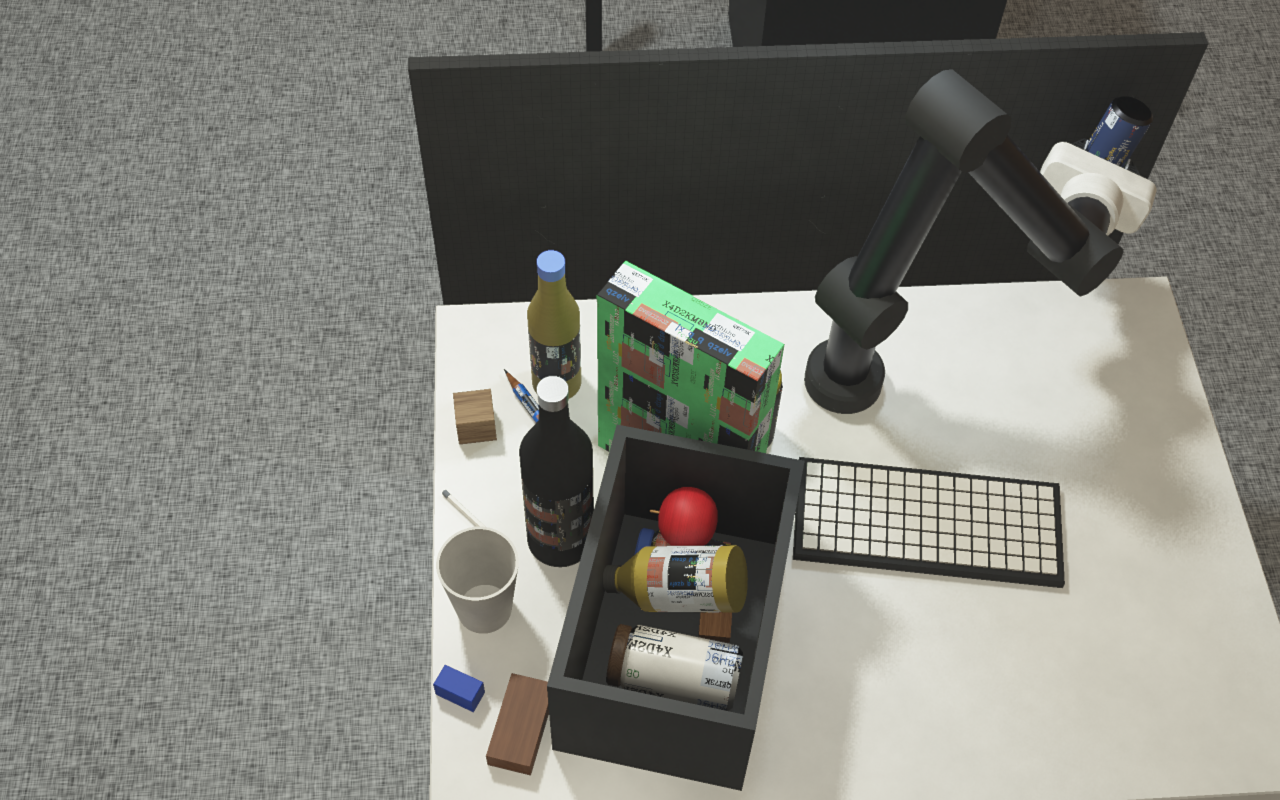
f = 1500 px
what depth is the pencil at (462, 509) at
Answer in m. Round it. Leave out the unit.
1.7
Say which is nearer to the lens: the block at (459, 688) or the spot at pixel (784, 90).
block at (459, 688)
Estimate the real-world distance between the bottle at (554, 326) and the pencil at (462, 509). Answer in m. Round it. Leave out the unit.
0.2
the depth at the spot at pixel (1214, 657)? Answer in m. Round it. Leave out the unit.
1.6
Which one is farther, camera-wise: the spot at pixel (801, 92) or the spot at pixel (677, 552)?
spot at pixel (801, 92)
